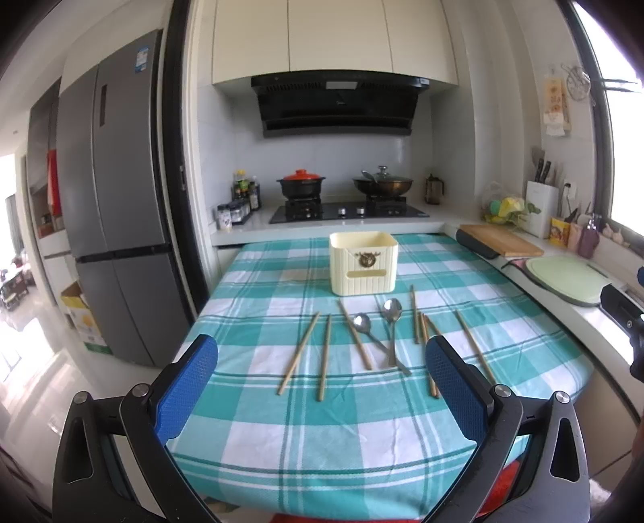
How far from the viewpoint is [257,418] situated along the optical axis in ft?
0.985

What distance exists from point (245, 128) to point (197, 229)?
81.2 centimetres

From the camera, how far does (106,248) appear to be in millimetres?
922

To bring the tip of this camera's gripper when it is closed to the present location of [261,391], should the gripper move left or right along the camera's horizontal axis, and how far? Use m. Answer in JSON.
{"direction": "left", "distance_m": 0.093}

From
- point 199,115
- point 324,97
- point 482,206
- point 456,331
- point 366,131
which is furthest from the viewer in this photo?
point 366,131

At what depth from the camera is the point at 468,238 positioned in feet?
2.660

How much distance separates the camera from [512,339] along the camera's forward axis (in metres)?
0.388

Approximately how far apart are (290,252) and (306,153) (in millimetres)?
816

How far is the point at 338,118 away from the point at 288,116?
0.280 metres

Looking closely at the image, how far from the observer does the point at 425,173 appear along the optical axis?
4.801 feet

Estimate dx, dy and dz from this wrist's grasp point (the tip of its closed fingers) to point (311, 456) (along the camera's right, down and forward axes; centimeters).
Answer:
(-1.1, 20.1, 11.2)

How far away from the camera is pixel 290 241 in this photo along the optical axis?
0.993m

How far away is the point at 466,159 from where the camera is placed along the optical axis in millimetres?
1053

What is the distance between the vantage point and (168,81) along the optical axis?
2.083 feet

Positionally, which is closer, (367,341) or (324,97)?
(367,341)

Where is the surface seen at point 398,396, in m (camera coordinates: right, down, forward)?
(0.118, 0.196, 0.325)

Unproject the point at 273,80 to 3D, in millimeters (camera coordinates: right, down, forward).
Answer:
(-219, -869, 909)

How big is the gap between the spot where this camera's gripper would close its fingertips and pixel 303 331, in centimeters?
37.7

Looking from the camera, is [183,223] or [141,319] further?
[141,319]

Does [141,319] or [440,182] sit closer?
[141,319]

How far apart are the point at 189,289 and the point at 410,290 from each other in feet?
3.000

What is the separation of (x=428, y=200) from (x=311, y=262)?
1.020 meters

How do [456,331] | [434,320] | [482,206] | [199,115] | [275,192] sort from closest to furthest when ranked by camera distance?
[456,331] → [434,320] → [199,115] → [482,206] → [275,192]

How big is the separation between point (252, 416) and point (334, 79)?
1.269 meters

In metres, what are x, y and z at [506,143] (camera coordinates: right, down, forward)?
(0.950, -0.625, 0.881)

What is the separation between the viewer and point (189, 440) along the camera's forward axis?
0.249 m

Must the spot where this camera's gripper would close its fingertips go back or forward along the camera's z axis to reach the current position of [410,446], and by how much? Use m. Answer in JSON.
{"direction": "forward", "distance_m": 0.111}
